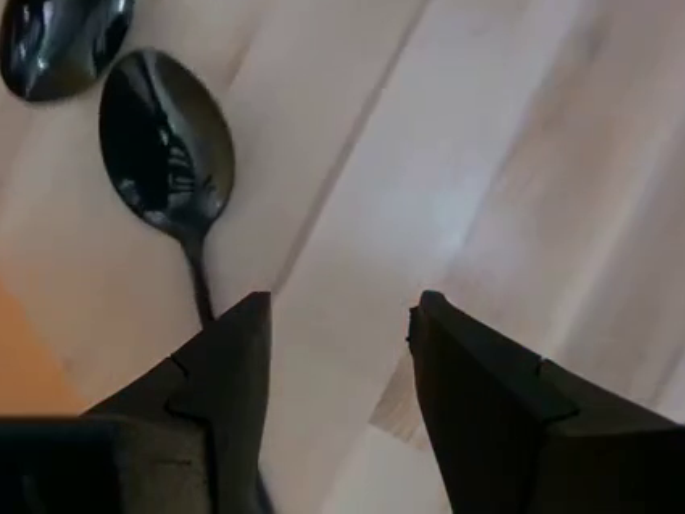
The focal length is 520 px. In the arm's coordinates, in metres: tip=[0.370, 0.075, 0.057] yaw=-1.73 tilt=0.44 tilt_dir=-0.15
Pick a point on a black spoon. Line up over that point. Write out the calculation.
Black spoon: at (66, 16)
Going straight down, the gripper lands at: (323, 300)
Offset right in the picture: about -0.079 m
Offset up in the picture: about 0.086 m
Picture right, in the arm's axes = (cos(yaw), sin(yaw)) = (cos(-1.73), sin(-1.73)) = (-0.159, -0.987)
Picture up, in the arm's axes = (-sin(yaw), cos(yaw)) = (0.987, -0.159)
Move = offset right * picture right + offset up * picture up = -0.079 * (-0.159, -0.987) + 0.086 * (0.987, -0.159) = (0.097, 0.064) m
Goal = tip + move = (0.370, 0.075) + (0.097, 0.064) = (0.467, 0.139) m
Length of the move = sqrt(0.097^2 + 0.064^2) = 0.116 m
Already lined up (within 0.02 m)? 0.116 >= 0.02, so no
